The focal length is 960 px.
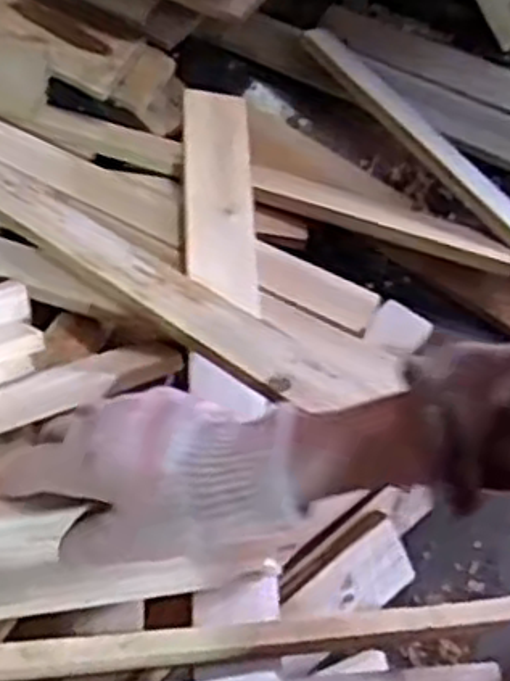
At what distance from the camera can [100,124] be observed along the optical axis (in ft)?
2.954

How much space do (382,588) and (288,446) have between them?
0.276 m

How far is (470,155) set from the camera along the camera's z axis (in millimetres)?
909

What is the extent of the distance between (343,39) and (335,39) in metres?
0.011

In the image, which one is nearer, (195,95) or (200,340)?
(200,340)

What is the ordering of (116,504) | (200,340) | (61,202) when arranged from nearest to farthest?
1. (116,504)
2. (200,340)
3. (61,202)

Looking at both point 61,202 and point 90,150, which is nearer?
point 61,202

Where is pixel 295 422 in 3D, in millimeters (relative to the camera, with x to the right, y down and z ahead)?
(20, 42, 502)

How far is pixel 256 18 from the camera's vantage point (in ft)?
3.177

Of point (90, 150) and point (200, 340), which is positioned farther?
point (90, 150)

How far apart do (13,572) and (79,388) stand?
0.144 m

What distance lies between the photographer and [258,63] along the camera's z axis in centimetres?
97.3

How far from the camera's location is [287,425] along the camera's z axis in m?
0.502

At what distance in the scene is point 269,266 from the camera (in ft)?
2.580

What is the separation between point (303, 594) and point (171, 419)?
243 millimetres

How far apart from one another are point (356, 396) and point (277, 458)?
166mm

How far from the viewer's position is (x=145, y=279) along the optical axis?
70.8cm

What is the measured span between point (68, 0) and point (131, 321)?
0.426 metres

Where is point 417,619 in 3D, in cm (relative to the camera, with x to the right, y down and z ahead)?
(9.8, 17.0, 61.7)

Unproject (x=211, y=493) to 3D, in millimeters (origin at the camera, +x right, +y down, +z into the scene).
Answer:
(-22, 75, 484)

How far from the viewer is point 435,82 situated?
37.03 inches

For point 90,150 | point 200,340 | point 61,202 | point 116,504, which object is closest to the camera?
point 116,504

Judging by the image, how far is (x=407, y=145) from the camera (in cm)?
90.7
